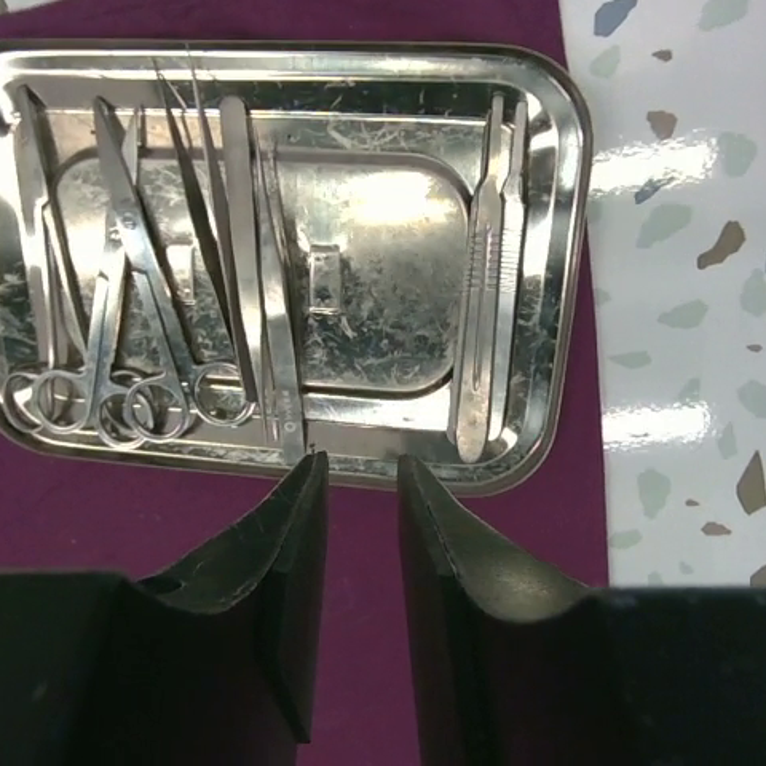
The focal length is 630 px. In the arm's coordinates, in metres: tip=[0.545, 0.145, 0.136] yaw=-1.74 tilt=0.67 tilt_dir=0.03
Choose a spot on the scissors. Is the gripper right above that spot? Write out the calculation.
Scissors: at (179, 382)
Going straight down, the gripper lands at: (405, 380)
Error right in the image ~ -0.094 m
Error up in the image ~ -0.004 m
Image right, in the arm's axes = (cos(yaw), sin(yaw)) = (cos(-1.74), sin(-1.74)) = (-0.168, -0.986)
Image up, in the arm's axes = (-sin(yaw), cos(yaw)) = (0.986, -0.168)
Move = error right * image right + error up * image up = -0.094 * (-0.168, -0.986) + (-0.004) * (0.986, -0.168) = (0.012, 0.093) m
Goal = tip + move = (0.545, 0.145) + (0.012, 0.093) = (0.557, 0.238) m
Length of the move = sqrt(0.012**2 + 0.093**2) = 0.094 m
Lined up (within 0.02 m)? 0.094 >= 0.02, so no
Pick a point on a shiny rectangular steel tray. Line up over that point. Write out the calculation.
Shiny rectangular steel tray: at (377, 128)
Going straight down, the gripper lands at: (405, 380)
Error right in the image ~ -0.011 m
Error up in the image ~ 0.093 m
Image right, in the arm's axes = (cos(yaw), sin(yaw)) = (cos(-1.74), sin(-1.74)) = (-0.168, -0.986)
Image up, in the arm's axes = (-sin(yaw), cos(yaw)) = (0.986, -0.168)
Move = error right * image right + error up * image up = -0.011 * (-0.168, -0.986) + 0.093 * (0.986, -0.168) = (0.094, -0.005) m
Goal = tip + move = (0.545, 0.145) + (0.094, -0.005) = (0.639, 0.140) m
Length of the move = sqrt(0.094**2 + (-0.005)**2) = 0.094 m
Lined up before the move (within 0.02 m)? 0.094 >= 0.02, so no
